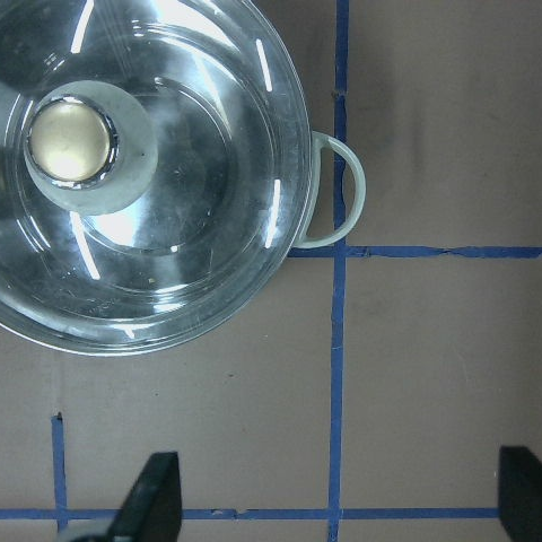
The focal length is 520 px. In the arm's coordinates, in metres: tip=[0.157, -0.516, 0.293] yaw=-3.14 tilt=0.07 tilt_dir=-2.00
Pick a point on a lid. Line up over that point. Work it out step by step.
Lid: at (122, 149)
Where the gripper would land: (305, 326)
Error right in the image ≈ -0.092 m
Error up in the image ≈ 0.115 m
Image right, in the arm's axes = (cos(yaw), sin(yaw)) = (cos(-3.14), sin(-3.14)) = (-1.000, -0.002)
Image up, in the arm's axes = (-sin(yaw), cos(yaw)) = (0.002, -1.000)
Move = error right × image right + error up × image up = -0.092 × (-1.000, -0.002) + 0.115 × (0.002, -1.000) = (0.092, -0.115) m
Goal = tip + move = (0.157, -0.516) + (0.092, -0.115) = (0.249, -0.631) m
Length of the move = √(0.092² + (-0.115)²) = 0.147 m
Lined up before moving (within 0.02 m)? 0.147 ≥ 0.02, so no
